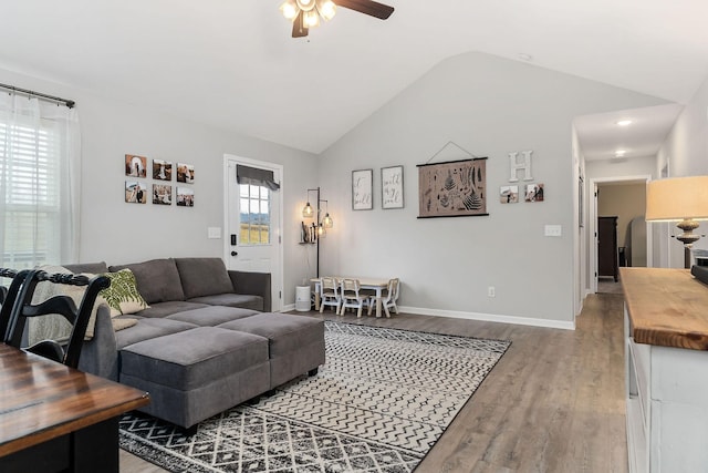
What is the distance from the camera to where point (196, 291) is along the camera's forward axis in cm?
426

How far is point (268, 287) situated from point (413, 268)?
2.14 metres

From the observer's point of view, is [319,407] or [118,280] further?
[118,280]

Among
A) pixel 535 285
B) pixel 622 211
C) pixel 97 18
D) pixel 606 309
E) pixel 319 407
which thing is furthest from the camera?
pixel 622 211

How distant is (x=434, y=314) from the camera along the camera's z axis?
219 inches

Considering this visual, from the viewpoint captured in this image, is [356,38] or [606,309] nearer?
[356,38]

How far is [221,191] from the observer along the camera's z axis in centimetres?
501

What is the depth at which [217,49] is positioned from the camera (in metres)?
3.85

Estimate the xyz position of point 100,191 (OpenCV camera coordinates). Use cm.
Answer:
(-234, -42, 382)

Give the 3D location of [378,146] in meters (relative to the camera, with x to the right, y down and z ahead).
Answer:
(0.36, -1.30, 6.01)

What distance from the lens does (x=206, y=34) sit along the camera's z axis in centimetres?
364

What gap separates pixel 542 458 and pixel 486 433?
320 millimetres

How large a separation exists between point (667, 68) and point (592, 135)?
2100mm

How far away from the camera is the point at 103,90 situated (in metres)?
3.81

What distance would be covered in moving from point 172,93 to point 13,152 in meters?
1.48

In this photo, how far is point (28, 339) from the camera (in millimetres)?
2430

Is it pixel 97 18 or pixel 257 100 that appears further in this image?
pixel 257 100

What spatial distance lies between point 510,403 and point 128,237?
3.65 metres

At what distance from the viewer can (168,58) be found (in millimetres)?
3717

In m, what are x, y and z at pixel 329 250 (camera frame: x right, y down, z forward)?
(-0.39, 0.22, 6.48)

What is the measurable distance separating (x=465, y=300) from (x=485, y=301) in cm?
25

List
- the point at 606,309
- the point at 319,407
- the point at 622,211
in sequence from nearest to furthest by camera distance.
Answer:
the point at 319,407, the point at 606,309, the point at 622,211

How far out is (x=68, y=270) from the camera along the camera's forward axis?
9.66ft
